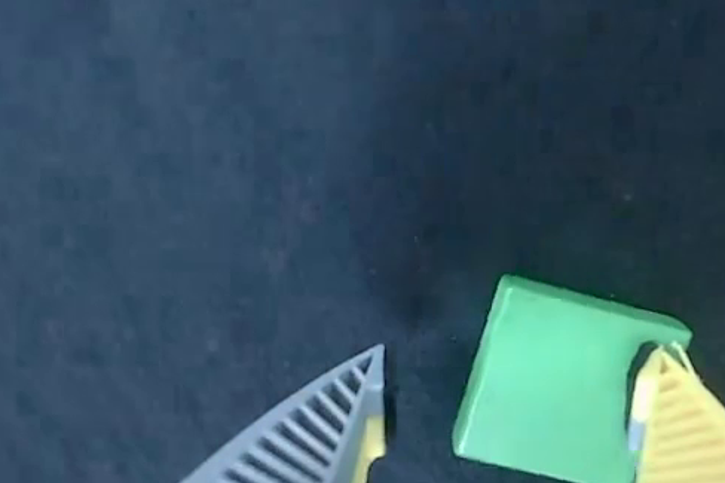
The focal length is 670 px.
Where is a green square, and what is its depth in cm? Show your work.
Position in the image: (544, 397)
Opposite edges: (548, 476), (594, 299)
Size in pixels = sqrt((594 - 548)**2 + (476 - 299)**2) = 183 px
Physical size ~ 3.6 cm
Depth = focal length * physical size / size in pixels = 670 * 3.6 / 183 = 13.2 cm
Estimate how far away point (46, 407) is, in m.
0.149
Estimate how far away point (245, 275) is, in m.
0.135
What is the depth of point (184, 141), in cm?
12.8
